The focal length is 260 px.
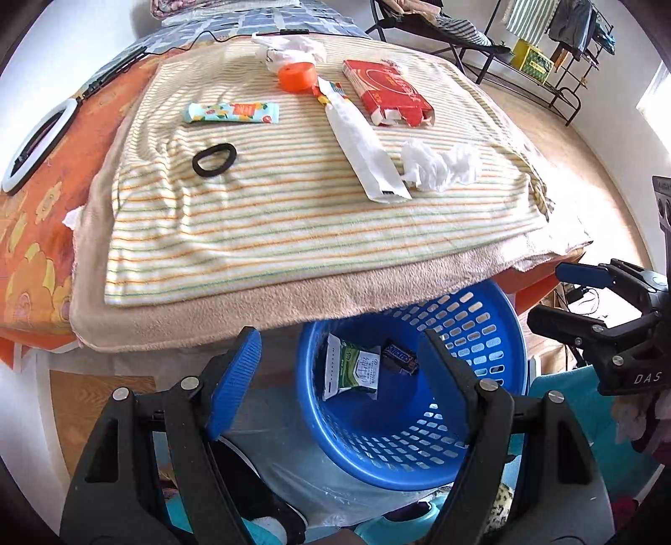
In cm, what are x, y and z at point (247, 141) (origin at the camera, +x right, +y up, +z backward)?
(-8.3, 11.4, -21.2)

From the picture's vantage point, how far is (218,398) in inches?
2.61

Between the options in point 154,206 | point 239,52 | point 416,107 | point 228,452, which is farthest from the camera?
point 228,452

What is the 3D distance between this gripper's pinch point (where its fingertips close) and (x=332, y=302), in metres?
0.039

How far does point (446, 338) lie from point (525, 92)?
2.730 m

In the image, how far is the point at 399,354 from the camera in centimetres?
45.0

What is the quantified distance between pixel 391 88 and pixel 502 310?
300 mm

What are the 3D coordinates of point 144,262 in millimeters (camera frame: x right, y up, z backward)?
(-140, 1, -151)

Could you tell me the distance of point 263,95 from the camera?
0.816ft

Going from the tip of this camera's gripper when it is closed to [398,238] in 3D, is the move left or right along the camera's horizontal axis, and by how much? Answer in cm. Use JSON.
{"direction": "right", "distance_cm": 4.8}

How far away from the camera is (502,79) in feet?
4.946

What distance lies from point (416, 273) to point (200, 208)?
174 mm

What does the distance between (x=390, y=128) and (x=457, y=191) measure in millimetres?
100

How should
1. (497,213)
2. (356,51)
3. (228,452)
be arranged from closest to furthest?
(497,213) → (228,452) → (356,51)

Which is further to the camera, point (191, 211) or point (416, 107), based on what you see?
point (416, 107)

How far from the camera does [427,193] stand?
0.722 feet

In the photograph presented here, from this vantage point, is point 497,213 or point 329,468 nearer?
point 497,213

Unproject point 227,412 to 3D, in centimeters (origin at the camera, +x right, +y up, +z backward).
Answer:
(-3.7, -5.0, -7.1)

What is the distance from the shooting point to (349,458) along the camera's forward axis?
0.558 feet

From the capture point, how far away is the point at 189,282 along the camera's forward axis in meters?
0.150

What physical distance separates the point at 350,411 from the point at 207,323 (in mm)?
337

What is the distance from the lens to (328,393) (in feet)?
1.086

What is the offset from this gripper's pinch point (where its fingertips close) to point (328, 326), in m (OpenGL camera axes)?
(-0.010, -0.043, -0.187)

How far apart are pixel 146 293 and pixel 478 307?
34.2 cm

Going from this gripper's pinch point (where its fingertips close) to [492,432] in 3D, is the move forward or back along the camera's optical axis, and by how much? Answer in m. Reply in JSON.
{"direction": "back", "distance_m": 0.081}

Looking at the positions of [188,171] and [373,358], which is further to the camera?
[373,358]

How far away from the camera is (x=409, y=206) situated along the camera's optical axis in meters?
0.209
